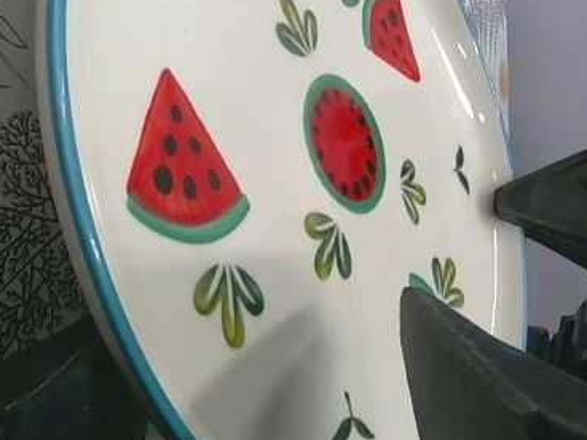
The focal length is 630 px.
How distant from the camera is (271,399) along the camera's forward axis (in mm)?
131

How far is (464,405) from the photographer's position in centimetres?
10.2

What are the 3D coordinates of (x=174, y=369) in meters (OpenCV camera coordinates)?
(-0.021, 0.026, 0.111)

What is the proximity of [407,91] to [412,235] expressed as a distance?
53mm

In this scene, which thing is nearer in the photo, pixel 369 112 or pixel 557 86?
pixel 369 112

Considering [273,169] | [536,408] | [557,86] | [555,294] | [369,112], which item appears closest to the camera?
[536,408]

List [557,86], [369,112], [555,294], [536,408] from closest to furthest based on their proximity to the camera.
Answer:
[536,408]
[369,112]
[557,86]
[555,294]

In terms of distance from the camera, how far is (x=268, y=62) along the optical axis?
0.162 meters

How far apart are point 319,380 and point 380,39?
0.121m

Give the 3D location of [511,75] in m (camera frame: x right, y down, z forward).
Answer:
(0.219, -0.145, 0.630)

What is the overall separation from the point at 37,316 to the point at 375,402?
8.8cm

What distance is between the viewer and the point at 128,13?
0.122m

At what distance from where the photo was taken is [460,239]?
0.234m

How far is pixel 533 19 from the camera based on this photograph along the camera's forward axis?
0.611 meters

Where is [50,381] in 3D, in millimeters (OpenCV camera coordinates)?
(-34, 23, 86)

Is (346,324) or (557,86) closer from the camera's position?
(346,324)

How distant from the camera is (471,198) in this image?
0.246m

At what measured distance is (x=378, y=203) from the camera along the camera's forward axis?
19.5cm

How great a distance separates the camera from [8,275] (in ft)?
0.431

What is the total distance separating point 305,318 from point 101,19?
0.080 m

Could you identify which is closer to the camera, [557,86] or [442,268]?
[442,268]

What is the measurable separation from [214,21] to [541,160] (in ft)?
1.833

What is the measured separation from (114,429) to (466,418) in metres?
0.062
